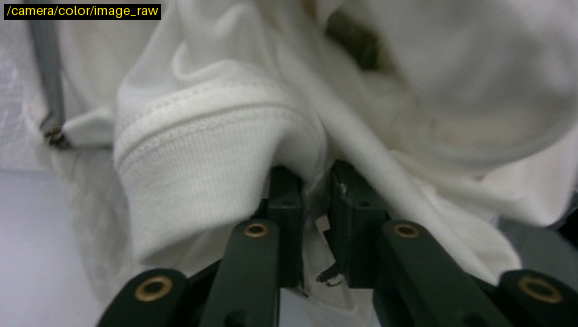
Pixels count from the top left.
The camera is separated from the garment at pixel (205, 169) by 3 inches.
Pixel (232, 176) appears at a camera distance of 3 inches.
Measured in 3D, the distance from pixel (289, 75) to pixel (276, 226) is 2 inches.
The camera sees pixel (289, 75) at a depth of 4 inches.
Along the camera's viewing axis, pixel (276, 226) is 3 inches out.
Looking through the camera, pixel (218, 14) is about 3 inches away.
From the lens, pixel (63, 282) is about 5 inches away.
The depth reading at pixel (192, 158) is 3 inches.
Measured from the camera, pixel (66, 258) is 6 inches away.
